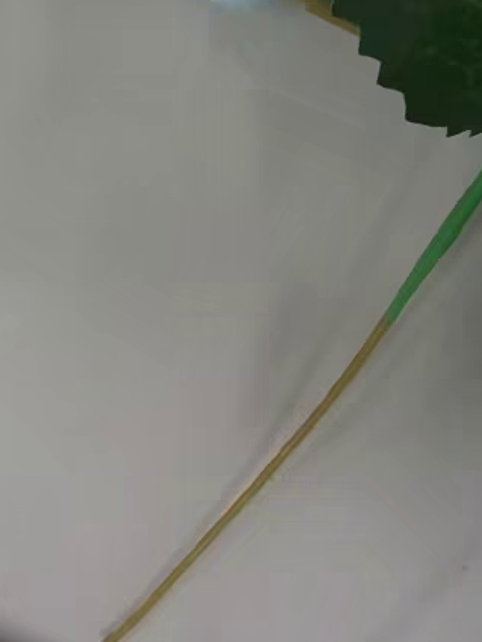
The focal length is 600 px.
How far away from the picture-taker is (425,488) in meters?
0.164

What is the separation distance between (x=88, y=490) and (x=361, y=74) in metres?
0.147

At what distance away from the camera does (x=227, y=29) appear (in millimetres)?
142

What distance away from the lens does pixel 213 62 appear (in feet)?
0.475

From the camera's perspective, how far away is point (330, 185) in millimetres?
147

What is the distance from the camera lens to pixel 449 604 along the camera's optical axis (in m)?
0.172

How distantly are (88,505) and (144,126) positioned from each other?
12.0cm

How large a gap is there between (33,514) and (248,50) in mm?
160

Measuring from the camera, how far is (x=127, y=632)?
0.205 m

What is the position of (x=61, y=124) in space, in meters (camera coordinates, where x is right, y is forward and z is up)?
(-0.049, 0.159, 0.054)

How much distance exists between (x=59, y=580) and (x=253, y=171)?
0.153 metres

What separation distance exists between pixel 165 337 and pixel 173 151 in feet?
0.170

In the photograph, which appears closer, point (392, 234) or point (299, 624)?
point (392, 234)

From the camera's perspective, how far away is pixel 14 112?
162 mm

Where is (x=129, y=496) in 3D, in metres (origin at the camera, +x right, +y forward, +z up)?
(-0.035, 0.189, -0.055)

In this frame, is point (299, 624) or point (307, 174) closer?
point (307, 174)

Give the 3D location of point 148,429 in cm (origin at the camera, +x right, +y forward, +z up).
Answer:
(-2.8, 18.0, -3.2)

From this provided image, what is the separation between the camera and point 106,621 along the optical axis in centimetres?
20.6

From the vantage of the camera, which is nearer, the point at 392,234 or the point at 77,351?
the point at 392,234

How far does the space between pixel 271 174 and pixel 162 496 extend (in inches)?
4.06

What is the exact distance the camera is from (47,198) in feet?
0.546
